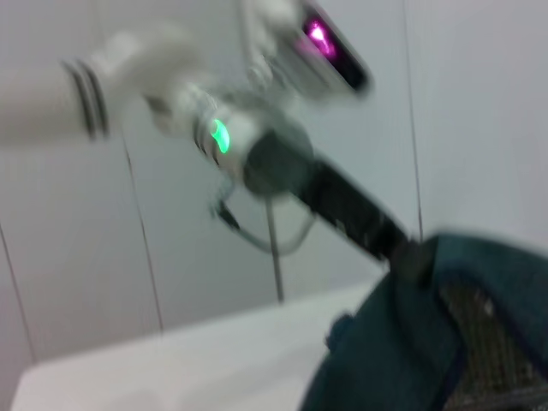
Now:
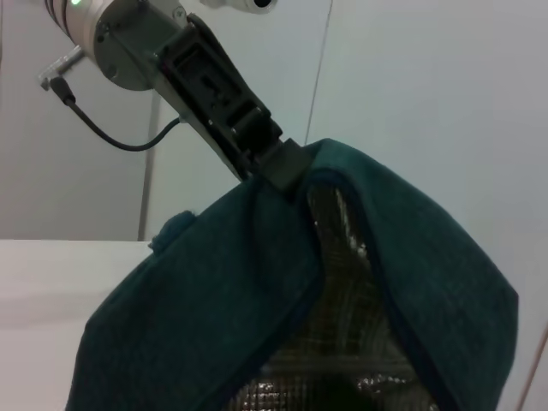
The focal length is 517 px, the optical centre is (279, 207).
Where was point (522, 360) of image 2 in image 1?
out of view
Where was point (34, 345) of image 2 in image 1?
[224, 392]
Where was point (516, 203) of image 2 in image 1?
out of view
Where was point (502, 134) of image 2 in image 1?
out of view
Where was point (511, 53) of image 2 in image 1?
out of view
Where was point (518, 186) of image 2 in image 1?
out of view
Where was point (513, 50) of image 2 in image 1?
out of view
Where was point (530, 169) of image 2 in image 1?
out of view
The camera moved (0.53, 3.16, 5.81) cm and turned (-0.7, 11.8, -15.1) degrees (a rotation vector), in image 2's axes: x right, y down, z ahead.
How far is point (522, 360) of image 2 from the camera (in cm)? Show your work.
In image 1: out of view, so can't triangulate
Depth ≈ 41.7 cm
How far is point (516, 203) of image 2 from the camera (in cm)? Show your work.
In image 1: out of view, so can't triangulate
Depth ≈ 41.5 cm
